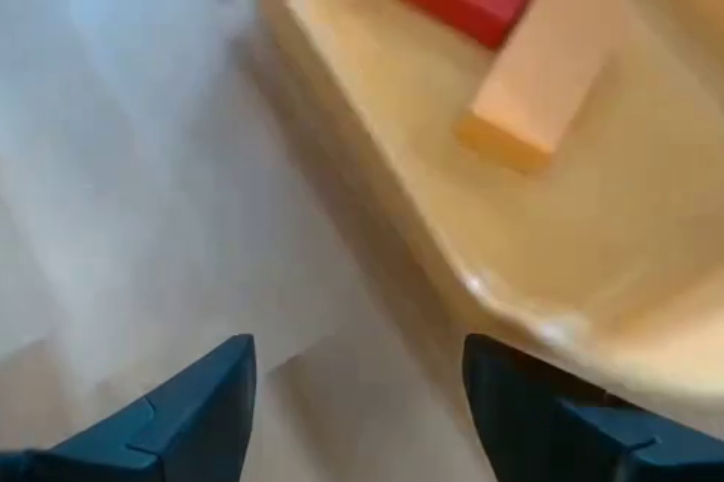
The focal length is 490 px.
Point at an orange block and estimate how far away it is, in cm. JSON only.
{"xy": [565, 38], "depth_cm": 16.5}
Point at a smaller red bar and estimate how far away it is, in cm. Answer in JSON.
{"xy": [492, 24], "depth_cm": 16.4}
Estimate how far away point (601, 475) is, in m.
0.06
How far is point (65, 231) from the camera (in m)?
0.16
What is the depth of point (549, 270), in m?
0.15
